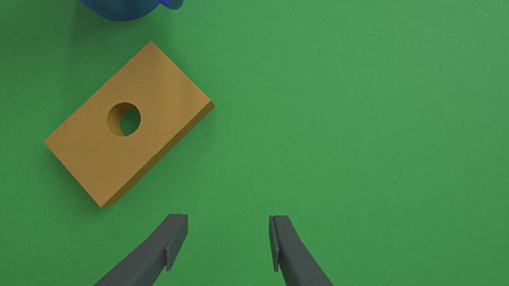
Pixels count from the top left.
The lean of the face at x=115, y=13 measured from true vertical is 6°.
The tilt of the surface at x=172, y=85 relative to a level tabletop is 0°.
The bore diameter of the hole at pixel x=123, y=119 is 25 mm.
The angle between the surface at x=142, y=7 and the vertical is 7°.
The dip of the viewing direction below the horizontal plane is 83°.
